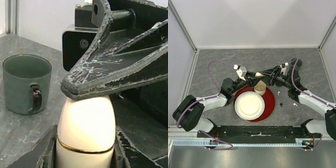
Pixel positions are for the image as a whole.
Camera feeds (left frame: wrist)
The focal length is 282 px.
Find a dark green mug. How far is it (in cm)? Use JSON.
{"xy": [27, 84], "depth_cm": 48.8}
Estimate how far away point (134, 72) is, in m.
0.122
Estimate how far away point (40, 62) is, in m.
0.549
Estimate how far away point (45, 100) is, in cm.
54.3
